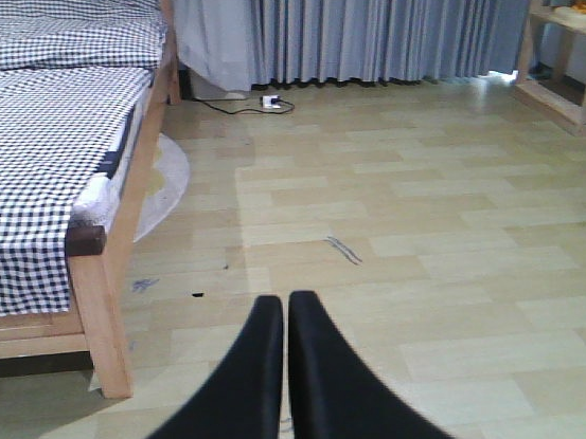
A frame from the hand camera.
Input: Say the depth of the spot at pixel column 446, row 289.
Output: ~5.2 feet.
Input: How far off is the spot at pixel column 158, row 157 from whoever took this picture?
Output: ~7.6 feet.
Input: closest to cam between the spot at pixel column 423, row 406 and the spot at pixel column 146, row 318?
Output: The spot at pixel column 423, row 406.
Input: How far does the spot at pixel column 100, row 209 lie from the point of view of this shot?
Output: ~3.5 feet.
Input: Is the spot at pixel column 432, row 260 more than 3 feet from where the picture was taken?
Output: Yes.
Input: What's the depth of the spot at pixel column 38, row 14 in this frame?
Output: ~7.2 feet.
